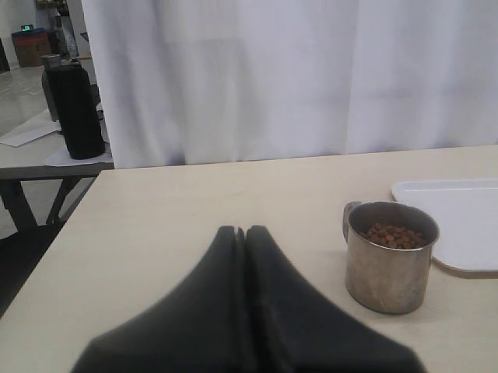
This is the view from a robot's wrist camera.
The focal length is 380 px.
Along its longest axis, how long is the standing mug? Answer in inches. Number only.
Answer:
4.2
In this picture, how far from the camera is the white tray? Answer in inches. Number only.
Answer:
19.1
